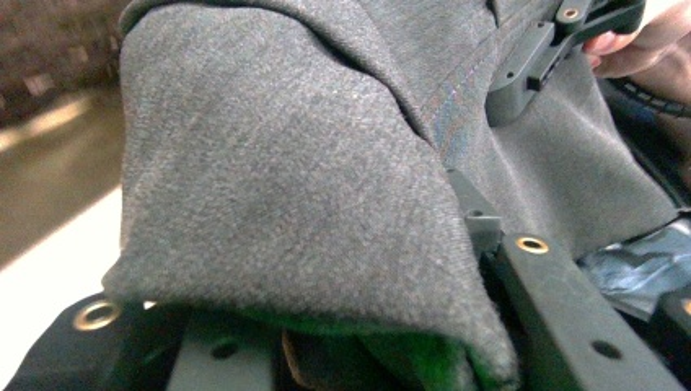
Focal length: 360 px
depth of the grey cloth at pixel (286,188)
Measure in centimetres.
about 5.8 cm
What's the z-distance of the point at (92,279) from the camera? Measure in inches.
about 4.2 in
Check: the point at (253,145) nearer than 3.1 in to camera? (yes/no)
yes
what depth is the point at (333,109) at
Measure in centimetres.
about 6.3 cm
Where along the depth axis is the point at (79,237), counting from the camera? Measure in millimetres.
about 111 mm
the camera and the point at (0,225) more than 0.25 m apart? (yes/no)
no
